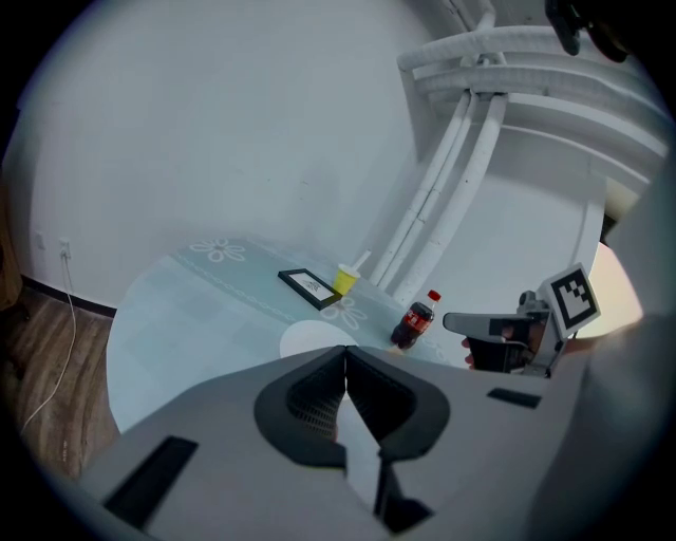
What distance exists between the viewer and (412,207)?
2.341 feet

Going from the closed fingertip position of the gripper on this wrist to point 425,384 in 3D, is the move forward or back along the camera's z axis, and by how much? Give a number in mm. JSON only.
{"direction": "back", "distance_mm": 58}

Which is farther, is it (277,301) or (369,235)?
(369,235)

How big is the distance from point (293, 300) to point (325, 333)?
0.11m

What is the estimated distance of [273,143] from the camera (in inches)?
21.31

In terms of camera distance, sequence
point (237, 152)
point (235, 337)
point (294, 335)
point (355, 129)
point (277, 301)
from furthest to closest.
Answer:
point (355, 129) → point (237, 152) → point (277, 301) → point (294, 335) → point (235, 337)

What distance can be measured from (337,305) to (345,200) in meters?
0.65

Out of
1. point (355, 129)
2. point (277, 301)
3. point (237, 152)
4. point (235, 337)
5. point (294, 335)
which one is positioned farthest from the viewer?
point (355, 129)

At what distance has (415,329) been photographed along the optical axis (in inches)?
13.09

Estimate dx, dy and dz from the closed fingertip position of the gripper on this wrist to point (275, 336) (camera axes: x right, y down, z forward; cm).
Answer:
(-11.3, 5.3, 12.5)

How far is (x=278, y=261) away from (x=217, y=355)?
36.2cm

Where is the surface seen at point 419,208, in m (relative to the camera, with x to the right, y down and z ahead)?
(0.374, -0.291, 0.681)

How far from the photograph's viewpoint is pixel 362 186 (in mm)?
856

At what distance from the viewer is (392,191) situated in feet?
3.18

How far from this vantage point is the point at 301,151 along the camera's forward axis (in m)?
0.62

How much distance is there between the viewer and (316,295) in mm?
395

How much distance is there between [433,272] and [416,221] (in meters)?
0.28

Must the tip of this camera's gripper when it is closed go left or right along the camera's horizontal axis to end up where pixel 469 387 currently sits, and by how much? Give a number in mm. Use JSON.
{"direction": "right", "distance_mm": 42}

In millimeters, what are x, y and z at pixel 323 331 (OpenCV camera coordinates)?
(-32, 116, 290)

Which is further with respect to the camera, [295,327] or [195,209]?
[195,209]

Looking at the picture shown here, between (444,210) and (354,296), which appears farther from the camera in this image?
(444,210)

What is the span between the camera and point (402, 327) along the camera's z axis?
355mm

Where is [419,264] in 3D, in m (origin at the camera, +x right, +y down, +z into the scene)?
(0.338, -0.023, 0.638)

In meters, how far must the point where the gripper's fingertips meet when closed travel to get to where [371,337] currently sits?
0.27

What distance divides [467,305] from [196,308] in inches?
36.04

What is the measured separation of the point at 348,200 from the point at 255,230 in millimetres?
519

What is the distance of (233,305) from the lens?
24.5 cm
